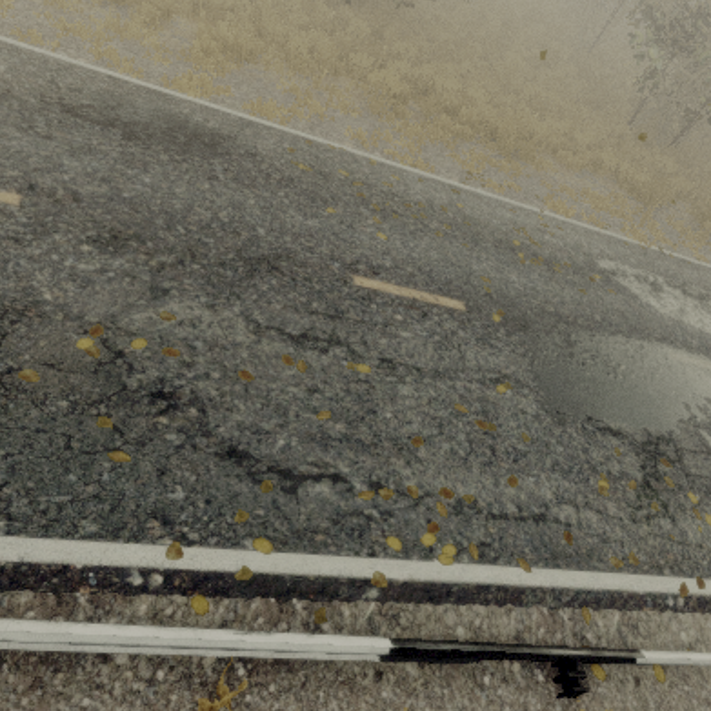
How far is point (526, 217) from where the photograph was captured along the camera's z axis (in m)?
10.4

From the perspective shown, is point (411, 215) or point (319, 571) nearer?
point (319, 571)

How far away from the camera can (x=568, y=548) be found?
5.38 m

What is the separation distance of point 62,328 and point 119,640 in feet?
9.28

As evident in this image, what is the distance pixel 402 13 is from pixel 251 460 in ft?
50.6

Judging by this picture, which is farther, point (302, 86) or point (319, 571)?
point (302, 86)

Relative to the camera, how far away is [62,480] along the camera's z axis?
4.30m

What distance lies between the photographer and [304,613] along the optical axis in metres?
4.27

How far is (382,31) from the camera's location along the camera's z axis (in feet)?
48.5

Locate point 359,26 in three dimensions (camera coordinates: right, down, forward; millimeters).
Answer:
(138, -7202, 13902)

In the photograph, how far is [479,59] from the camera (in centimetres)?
1680

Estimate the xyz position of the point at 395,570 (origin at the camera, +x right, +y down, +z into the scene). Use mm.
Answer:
(338, 1797, 4652)

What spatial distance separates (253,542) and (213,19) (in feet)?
37.8

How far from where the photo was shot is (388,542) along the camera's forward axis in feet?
15.7

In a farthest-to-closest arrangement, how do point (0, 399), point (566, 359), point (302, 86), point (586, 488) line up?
point (302, 86) → point (566, 359) → point (586, 488) → point (0, 399)

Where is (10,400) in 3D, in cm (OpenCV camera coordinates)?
(-263, 38, 460)

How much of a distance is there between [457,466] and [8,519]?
147 inches

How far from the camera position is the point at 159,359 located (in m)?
5.33

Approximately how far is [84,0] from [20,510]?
31.9 feet

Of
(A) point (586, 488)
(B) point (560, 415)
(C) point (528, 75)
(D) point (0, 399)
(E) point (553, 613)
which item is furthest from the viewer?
(C) point (528, 75)

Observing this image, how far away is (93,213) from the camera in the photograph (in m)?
6.39

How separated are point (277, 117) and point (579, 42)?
749 inches
